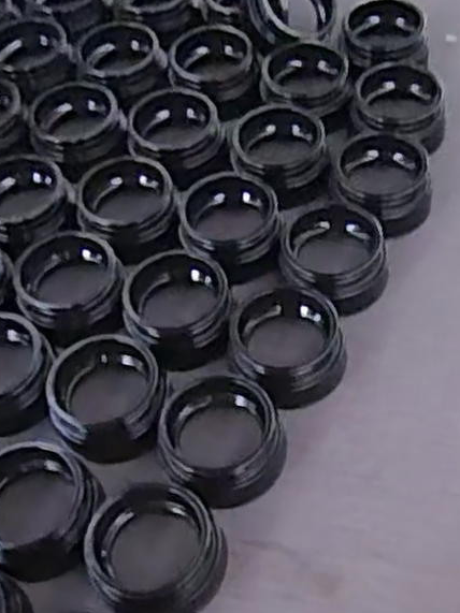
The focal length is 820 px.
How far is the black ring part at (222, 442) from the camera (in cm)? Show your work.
Edge pixels: (221, 375), (221, 509)
True span ≈ 7.0 cm
Apparent span = 509 - 375 = 134 px
Depth = focal length · true span / apparent span = 820 · 7.0 / 134 = 42.8 cm
